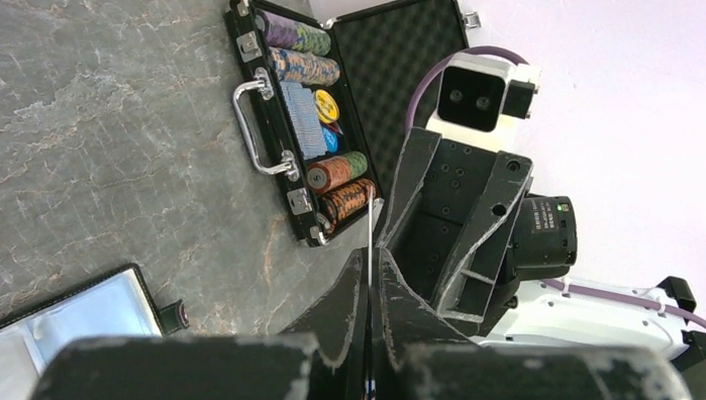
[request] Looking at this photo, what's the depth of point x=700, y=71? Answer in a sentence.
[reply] Its depth is about 599 mm.
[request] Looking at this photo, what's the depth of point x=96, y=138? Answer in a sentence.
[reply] Its depth is about 328 mm.
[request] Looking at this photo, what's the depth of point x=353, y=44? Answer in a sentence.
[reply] Its depth is about 688 mm.
